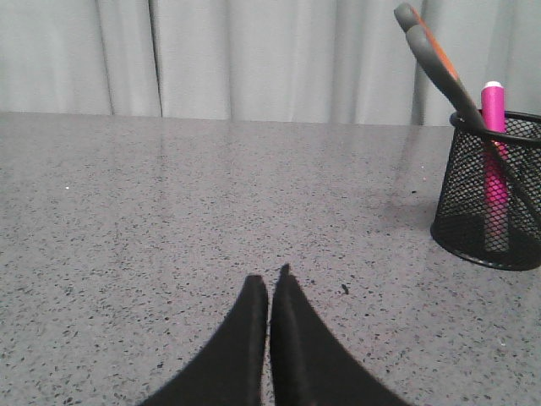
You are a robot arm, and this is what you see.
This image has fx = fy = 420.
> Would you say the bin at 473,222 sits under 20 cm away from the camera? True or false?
False
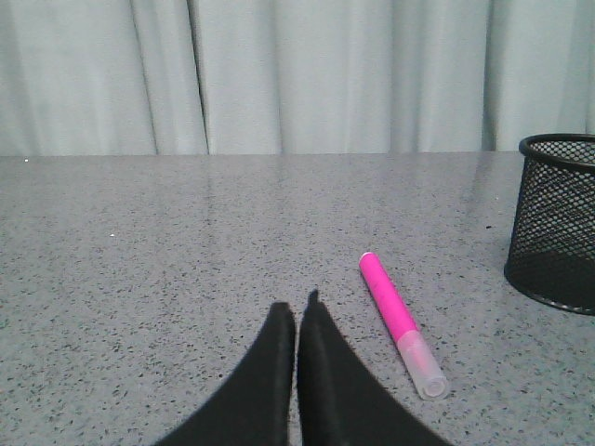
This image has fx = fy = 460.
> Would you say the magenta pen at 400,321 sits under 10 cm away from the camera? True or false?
False
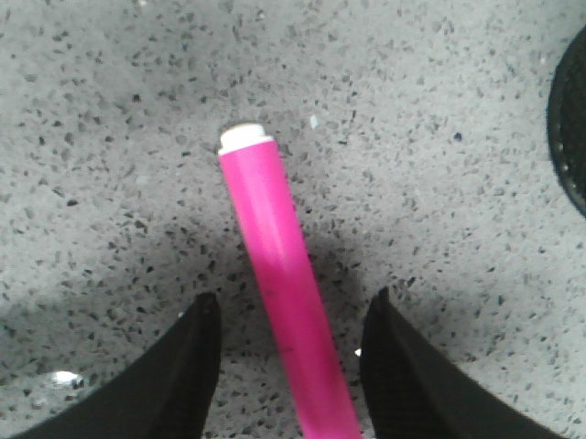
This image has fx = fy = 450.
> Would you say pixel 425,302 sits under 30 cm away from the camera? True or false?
True
